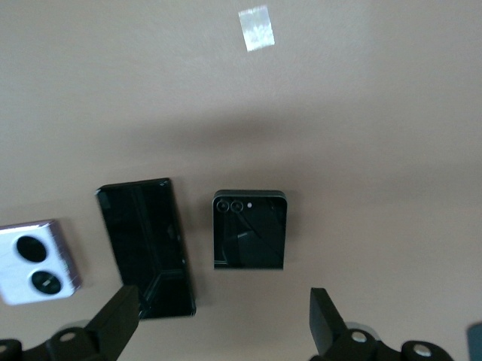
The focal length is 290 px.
Q1. Taking x as the pixel column, increasing rightward, which object would argmax over x return: the squarish black folded phone at [250, 229] or the lilac phone at [36, 259]?
A1. the squarish black folded phone

Q2. Sweeping a sheet leftward across the whole view, which ends up covered last: the lilac phone at [36, 259] or the squarish black folded phone at [250, 229]?
A2. the lilac phone

